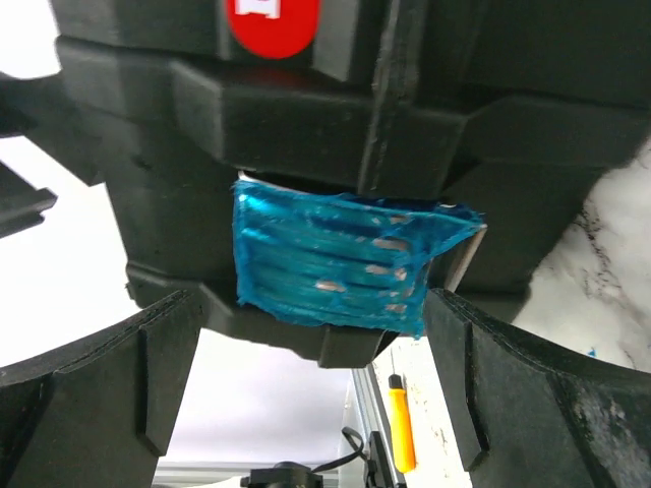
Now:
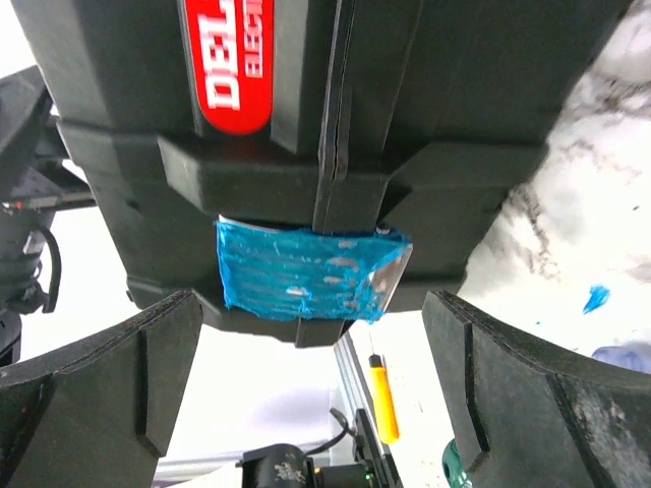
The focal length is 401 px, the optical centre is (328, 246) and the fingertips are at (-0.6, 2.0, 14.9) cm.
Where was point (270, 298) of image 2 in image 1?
[293, 293]
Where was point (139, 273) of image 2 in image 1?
[142, 260]
